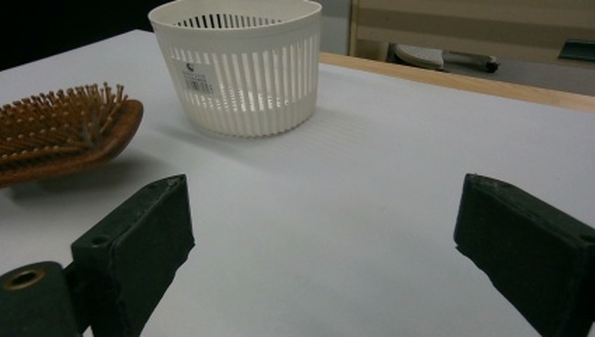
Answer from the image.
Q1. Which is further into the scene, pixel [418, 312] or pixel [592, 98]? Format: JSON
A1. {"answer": "pixel [592, 98]"}

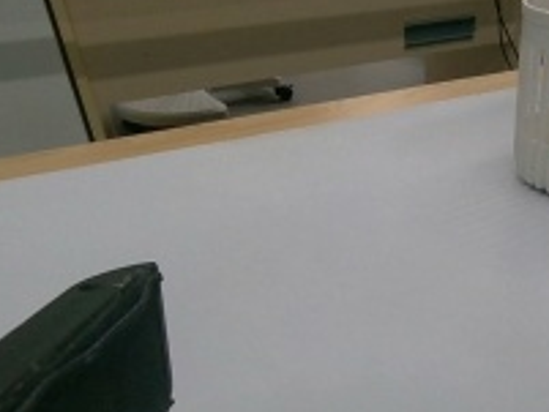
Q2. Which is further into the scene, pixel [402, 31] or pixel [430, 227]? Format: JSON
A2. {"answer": "pixel [402, 31]"}

